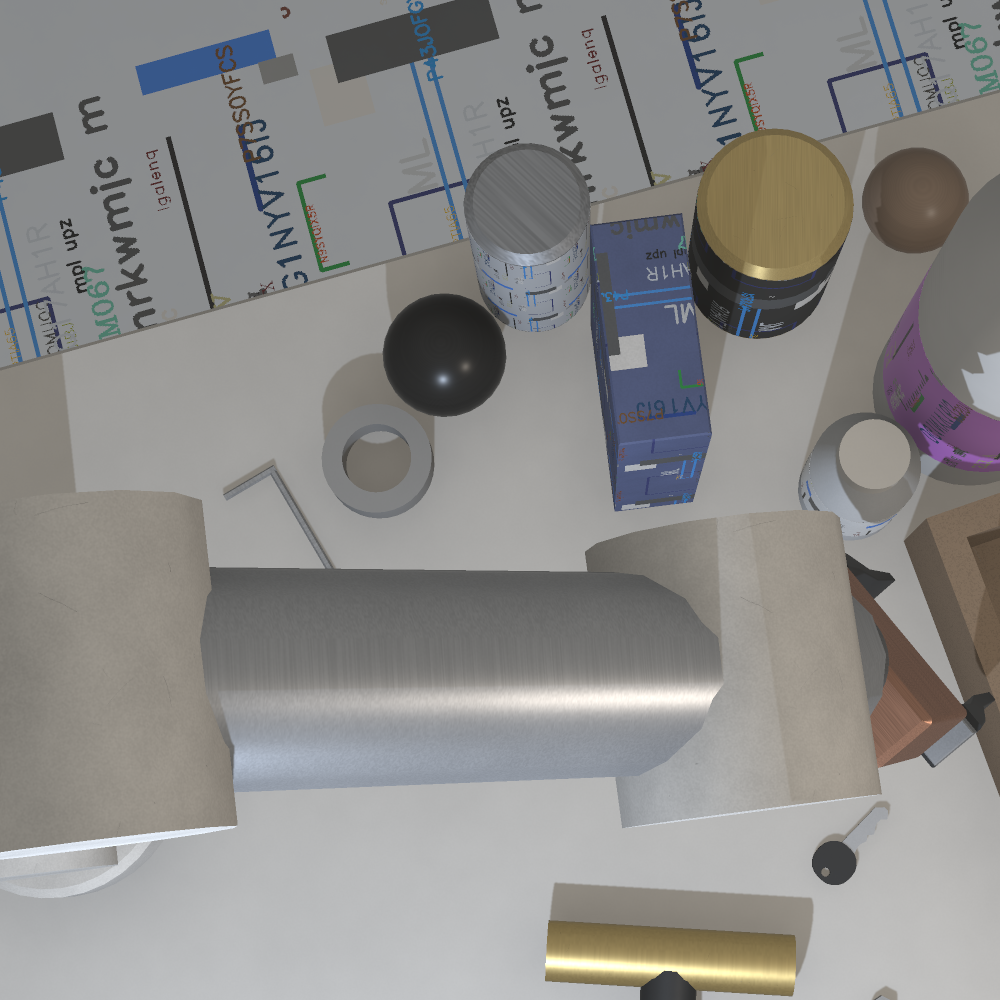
- Is the spot at [796, 577] or is the key at pixel [845, 850] the farther one from the camera? Reply in plain English.
- In terms of distance to the camera, between the spot at [796, 577] and the key at pixel [845, 850] the larger belongs to the key at pixel [845, 850].
- Judging from the image, how far is the spot at [796, 577] from the spot at [657, 613] in centimeters? Reply in plain English.
- The estimated distance from the spot at [657, 613] to the spot at [796, 577] is 4.7 cm.
- Which is further off, the spot at [735, 449] or the box at pixel [648, 361]? Reply in plain English.
- Given the spot at [735, 449] and the box at pixel [648, 361], the farther one from the lens is the spot at [735, 449].
- Distance from camera to the spot at [367, 196] minus distance to the can at pixel [530, 235]: what is it in centimeters? Reply in plain English.
- The range offset of the spot at [367, 196] beyond the can at pixel [530, 235] is 80.4 cm.
- how far away is the spot at [409, 399] from the camera in this shot
(Unit: centimeters) Reply in plain English.
- The image puts the spot at [409, 399] at a depth of 106.0 cm.
- How far is it from the can at pixel [530, 235] over to the box at pixel [648, 361] in centimeters? Reply in plain English.
- The actual distance between the can at pixel [530, 235] and the box at pixel [648, 361] is close to 9.2 cm.
